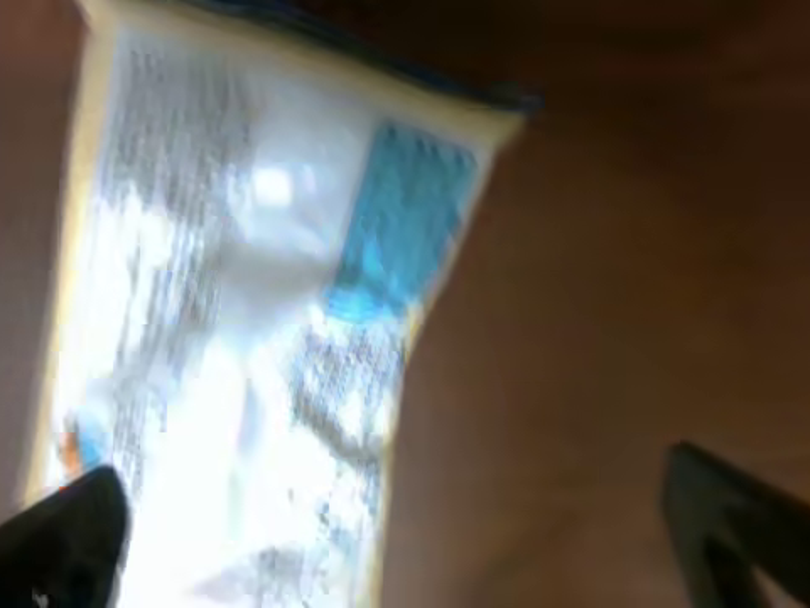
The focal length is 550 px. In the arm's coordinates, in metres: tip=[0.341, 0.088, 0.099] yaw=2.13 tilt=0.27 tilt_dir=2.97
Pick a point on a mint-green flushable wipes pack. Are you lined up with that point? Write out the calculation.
Mint-green flushable wipes pack: pixel (279, 159)
Where the gripper would land: (324, 332)
Error right in the picture ~ -0.014 m
Error up in the picture ~ 0.060 m
Picture right, in the arm's axes = (cos(yaw), sin(yaw)) = (cos(2.13), sin(2.13)) = (-0.531, 0.848)
Picture up, in the arm's axes = (-sin(yaw), cos(yaw)) = (-0.848, -0.531)
Move = error right * picture right + error up * picture up = -0.014 * (-0.531, 0.848) + 0.060 * (-0.848, -0.531) = (-0.043, -0.044) m
Goal = tip + move = (0.341, 0.088) + (-0.043, -0.044) = (0.298, 0.044) m
Length of the move = sqrt((-0.043)**2 + (-0.044)**2) = 0.062 m
Lined up (within 0.02 m)? 0.062 >= 0.02, so no
